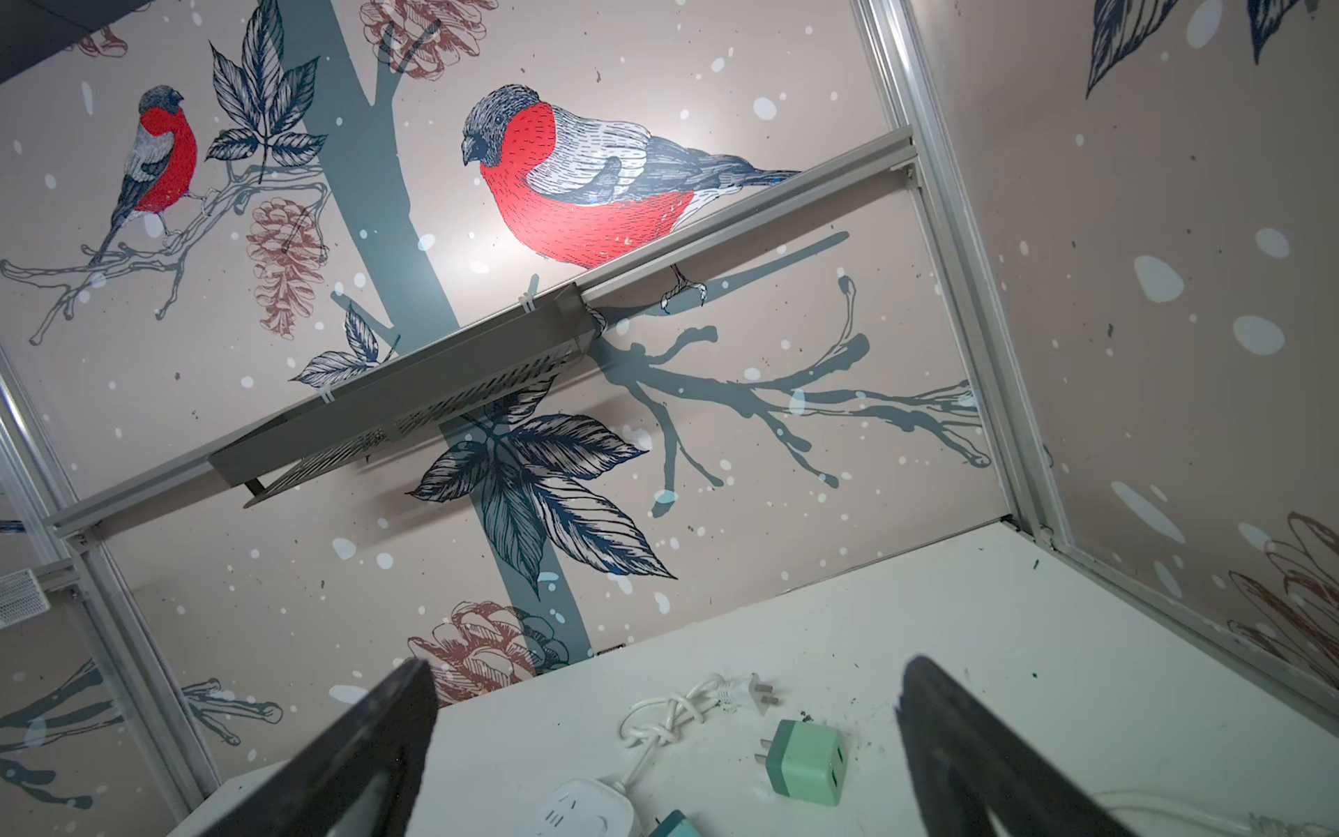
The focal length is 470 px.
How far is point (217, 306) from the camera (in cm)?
63.8
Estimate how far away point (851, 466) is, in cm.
58.7
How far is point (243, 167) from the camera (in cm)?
61.6
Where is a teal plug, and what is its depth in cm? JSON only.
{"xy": [806, 757], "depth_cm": 32.4}
